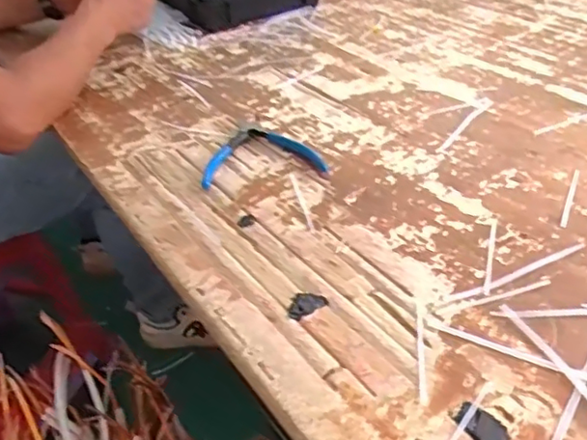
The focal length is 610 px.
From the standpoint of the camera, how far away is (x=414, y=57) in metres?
0.86

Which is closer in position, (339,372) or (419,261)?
(339,372)

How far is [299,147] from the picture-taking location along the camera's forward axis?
67.4 cm

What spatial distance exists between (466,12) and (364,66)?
0.27 m

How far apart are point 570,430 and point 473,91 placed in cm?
48.8

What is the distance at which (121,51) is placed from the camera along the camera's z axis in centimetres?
94.8

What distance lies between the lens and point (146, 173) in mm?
656

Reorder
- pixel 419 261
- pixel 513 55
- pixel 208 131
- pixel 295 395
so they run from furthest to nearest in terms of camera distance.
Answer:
1. pixel 513 55
2. pixel 208 131
3. pixel 419 261
4. pixel 295 395

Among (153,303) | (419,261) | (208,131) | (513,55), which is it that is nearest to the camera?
(419,261)

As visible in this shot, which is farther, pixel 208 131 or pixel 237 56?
pixel 237 56

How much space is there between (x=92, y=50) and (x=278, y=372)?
0.57 m

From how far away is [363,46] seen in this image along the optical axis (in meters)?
0.91

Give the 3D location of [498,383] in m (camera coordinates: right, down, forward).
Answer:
(0.138, 0.110, 0.407)

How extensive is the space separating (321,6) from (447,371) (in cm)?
80.4

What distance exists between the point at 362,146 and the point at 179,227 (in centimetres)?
22.9

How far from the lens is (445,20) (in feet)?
3.19

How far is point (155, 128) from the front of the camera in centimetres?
72.6

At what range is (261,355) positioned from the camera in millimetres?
436

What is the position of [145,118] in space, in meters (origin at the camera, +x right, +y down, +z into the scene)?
(-0.183, -0.126, 0.751)

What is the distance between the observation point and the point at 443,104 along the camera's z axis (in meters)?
0.74

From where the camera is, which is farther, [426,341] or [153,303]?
[153,303]

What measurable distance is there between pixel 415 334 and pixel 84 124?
50.0 centimetres

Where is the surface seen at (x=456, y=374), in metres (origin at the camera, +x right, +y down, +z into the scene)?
(0.111, 0.106, 0.414)
